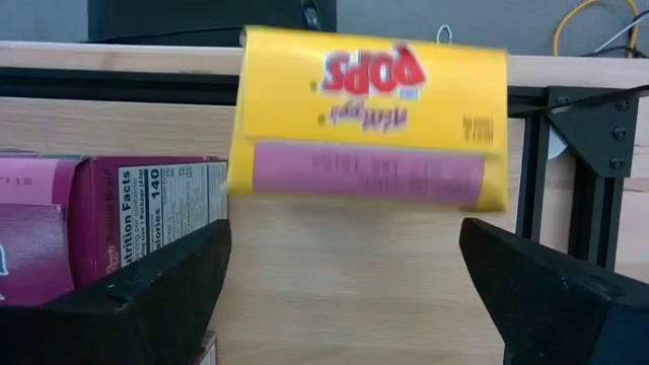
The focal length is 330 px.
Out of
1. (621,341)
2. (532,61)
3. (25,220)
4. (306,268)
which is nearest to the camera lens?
(621,341)

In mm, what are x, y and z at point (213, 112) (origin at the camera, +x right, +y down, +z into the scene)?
(-68, -43, 205)

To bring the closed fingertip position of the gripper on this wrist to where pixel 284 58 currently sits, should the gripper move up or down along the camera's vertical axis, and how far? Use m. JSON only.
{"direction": "up", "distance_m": 0.056}

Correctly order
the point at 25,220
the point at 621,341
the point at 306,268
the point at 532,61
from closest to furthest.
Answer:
the point at 621,341, the point at 25,220, the point at 306,268, the point at 532,61

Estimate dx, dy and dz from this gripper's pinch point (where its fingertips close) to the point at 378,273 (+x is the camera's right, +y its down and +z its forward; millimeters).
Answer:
(26, 41, 103)

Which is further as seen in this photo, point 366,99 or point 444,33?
point 444,33

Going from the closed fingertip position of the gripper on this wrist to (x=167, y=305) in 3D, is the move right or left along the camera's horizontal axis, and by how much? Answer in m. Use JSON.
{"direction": "left", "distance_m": 0.044}

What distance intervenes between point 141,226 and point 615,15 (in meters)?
1.424

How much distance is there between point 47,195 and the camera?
83mm

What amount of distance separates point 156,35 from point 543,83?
61.2cm

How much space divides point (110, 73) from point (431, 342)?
289 millimetres

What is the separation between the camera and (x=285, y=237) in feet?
0.692

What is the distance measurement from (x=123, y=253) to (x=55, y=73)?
0.691 feet

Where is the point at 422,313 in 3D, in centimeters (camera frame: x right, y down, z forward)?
(6.5, 8.6, 21.3)

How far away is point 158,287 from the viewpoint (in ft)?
0.221

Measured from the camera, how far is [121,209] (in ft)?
0.321

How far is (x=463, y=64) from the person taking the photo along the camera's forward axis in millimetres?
101

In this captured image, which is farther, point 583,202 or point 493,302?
point 583,202

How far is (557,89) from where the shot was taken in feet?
0.730

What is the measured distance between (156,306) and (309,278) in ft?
0.503

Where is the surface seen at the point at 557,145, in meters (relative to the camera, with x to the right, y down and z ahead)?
(0.166, -0.025, 0.230)

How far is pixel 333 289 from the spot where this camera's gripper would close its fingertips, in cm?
11.7

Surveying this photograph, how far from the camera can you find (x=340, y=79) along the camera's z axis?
0.100 metres

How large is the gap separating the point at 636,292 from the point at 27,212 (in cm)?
13.6

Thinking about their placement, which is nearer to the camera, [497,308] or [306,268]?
[497,308]

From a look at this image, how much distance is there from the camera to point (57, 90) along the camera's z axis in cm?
23.5

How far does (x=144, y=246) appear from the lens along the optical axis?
0.111m
